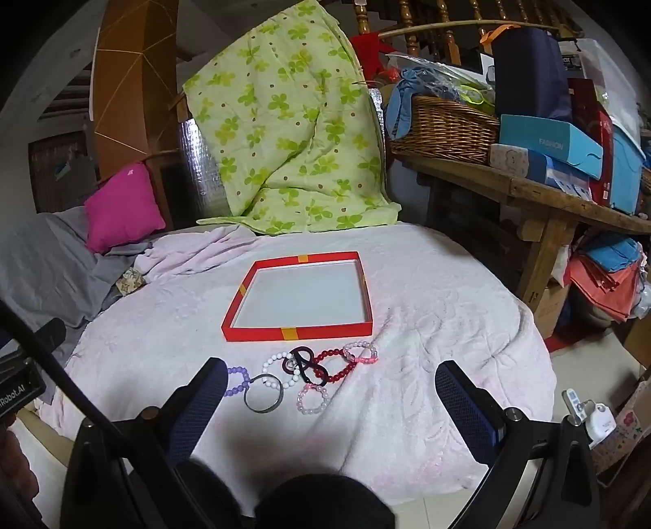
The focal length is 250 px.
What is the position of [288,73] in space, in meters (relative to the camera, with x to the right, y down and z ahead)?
(-0.185, -0.955, 0.803)

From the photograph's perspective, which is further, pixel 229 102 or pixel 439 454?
pixel 229 102

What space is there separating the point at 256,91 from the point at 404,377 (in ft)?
3.947

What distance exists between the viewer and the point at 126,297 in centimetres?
63.0

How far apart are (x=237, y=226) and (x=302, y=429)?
744 mm

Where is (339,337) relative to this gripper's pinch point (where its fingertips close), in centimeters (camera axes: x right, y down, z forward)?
(1.5, 4.8, 28.5)

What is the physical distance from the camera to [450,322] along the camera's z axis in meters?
0.417

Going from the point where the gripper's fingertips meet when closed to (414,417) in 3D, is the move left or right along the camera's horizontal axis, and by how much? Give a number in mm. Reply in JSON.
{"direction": "right", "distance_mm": 110}

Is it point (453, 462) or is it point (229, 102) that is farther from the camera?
point (229, 102)

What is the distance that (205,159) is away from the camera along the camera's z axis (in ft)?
3.358

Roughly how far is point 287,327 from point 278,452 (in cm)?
20.6

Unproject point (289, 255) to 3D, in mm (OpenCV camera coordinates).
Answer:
(-118, -92, 721)

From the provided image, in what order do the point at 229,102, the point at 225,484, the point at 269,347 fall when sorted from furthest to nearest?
the point at 229,102 → the point at 269,347 → the point at 225,484

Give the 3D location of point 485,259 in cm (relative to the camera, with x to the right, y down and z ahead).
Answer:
(60.5, -10.9, 83.7)

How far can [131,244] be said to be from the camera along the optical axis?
2.528 feet

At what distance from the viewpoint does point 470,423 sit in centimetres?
7.0

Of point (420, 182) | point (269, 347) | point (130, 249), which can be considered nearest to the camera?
point (269, 347)

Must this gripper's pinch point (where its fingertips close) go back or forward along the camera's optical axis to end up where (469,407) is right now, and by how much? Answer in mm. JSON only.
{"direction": "back", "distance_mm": 56}

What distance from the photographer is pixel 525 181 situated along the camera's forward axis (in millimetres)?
369

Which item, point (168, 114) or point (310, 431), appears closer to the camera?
point (310, 431)

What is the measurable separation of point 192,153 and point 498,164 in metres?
1.328

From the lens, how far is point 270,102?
2.761 feet

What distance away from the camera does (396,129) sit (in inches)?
26.26

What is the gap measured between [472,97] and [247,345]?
0.956 m

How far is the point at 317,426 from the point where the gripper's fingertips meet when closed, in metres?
0.212

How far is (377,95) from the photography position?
33.59 inches

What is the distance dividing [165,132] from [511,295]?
1532 millimetres
